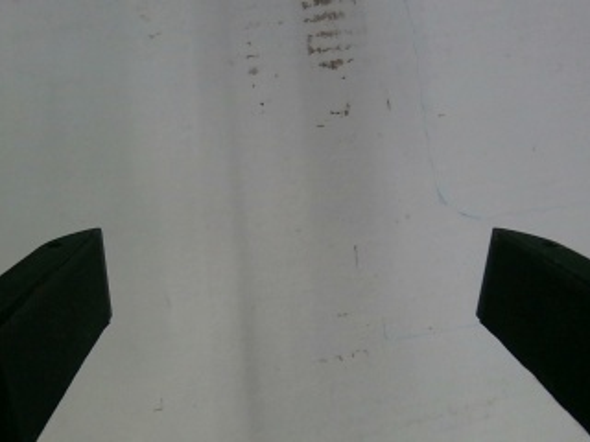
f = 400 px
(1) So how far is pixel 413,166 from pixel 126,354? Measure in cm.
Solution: It's about 22.5 cm.
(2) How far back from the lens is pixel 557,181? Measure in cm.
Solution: It's 30.9 cm away.
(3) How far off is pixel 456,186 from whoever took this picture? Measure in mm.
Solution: About 291 mm.
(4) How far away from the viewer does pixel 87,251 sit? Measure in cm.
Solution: That's 8.1 cm.
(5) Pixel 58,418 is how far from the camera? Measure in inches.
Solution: The camera is 8.9 in from pixel 58,418.
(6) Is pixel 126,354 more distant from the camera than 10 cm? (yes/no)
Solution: Yes.
